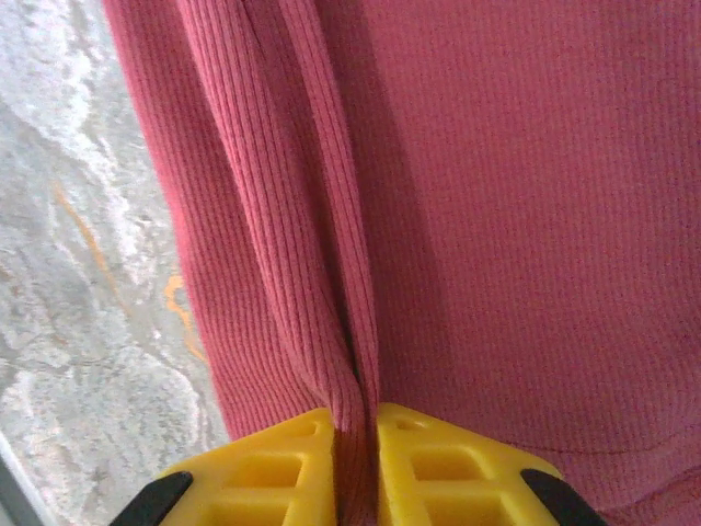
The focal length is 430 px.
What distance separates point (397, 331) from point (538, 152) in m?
0.052

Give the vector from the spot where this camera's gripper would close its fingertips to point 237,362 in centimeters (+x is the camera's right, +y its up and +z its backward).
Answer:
(-2.9, 1.1, -1.1)

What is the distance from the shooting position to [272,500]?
5.8 cm

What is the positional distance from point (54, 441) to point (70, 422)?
0.010m

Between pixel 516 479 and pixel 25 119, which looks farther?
pixel 25 119

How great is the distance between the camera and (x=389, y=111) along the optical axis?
96 millimetres

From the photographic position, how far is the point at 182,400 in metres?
0.126

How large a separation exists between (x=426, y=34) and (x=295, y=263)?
58 mm

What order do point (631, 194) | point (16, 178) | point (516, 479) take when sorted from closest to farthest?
1. point (516, 479)
2. point (631, 194)
3. point (16, 178)

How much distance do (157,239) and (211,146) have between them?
33mm

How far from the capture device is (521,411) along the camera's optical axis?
0.104 m

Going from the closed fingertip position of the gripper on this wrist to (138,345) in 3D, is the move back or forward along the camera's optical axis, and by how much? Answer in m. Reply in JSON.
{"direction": "forward", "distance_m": 0.030}

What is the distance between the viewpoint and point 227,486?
0.063 metres

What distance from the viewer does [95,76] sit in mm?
106

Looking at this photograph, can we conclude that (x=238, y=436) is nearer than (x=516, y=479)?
No

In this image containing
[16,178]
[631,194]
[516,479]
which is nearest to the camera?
[516,479]

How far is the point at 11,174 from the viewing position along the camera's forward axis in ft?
0.381

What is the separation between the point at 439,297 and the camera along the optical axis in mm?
102

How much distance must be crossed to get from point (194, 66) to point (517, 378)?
105 millimetres

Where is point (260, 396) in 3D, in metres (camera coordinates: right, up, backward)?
(-0.023, -0.033, -0.105)

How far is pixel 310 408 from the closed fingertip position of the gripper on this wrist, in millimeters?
14

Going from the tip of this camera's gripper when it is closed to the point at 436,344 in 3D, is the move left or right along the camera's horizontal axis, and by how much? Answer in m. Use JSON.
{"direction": "right", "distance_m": 0.019}

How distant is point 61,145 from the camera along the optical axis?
112 millimetres

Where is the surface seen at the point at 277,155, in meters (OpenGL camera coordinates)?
(-0.014, 0.021, -0.082)

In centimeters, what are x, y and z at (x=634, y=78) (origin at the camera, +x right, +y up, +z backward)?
(5.9, 3.9, -8.9)

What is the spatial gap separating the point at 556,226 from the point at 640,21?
0.044 m

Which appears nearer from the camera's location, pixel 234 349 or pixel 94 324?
pixel 234 349
